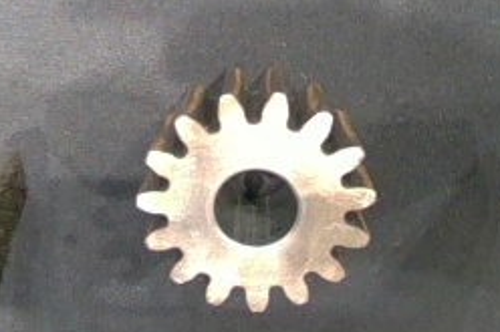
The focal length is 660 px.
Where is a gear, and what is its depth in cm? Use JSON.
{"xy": [257, 190], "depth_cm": 12.3}
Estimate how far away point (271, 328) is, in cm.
15.3
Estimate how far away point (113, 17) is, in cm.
12.8
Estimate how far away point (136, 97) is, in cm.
13.3
